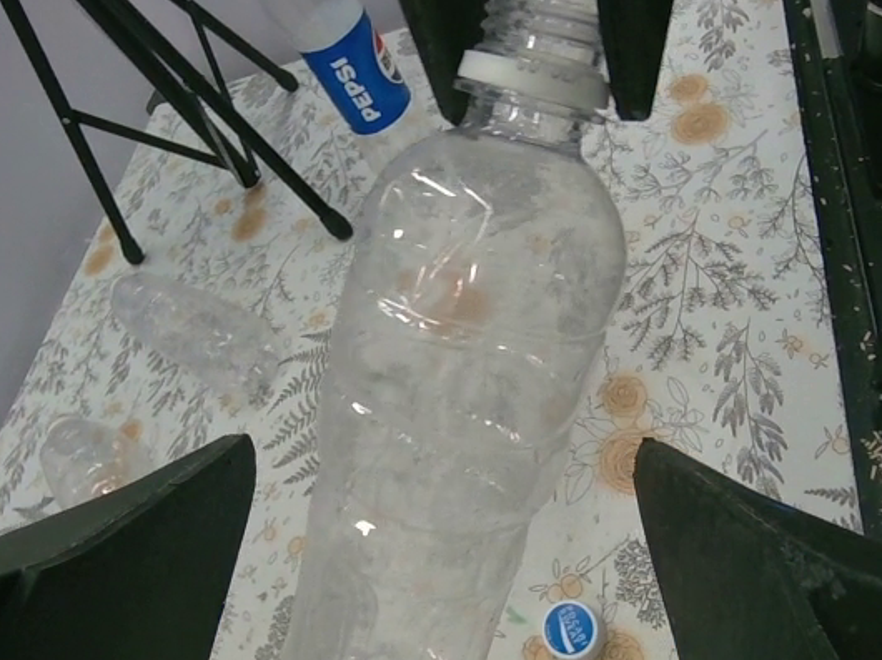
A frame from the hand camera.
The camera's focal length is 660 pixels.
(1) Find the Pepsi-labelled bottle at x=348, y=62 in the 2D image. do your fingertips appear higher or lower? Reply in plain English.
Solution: In the 2D image, the fingertips appear lower than the Pepsi-labelled bottle at x=348, y=62.
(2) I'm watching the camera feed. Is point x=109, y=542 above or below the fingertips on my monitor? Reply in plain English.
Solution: In the 2D image, point x=109, y=542 is below the fingertips.
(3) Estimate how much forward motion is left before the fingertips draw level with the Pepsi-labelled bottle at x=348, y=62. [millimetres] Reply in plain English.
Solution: The remaining forward travel before the fingers are even with the Pepsi-labelled bottle at x=348, y=62 is 375 millimetres.
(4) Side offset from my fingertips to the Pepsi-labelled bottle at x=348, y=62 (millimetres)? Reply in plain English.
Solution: I need to move sideways to line up with the Pepsi-labelled bottle at x=348, y=62, and the move is 73 millimetres to the left.
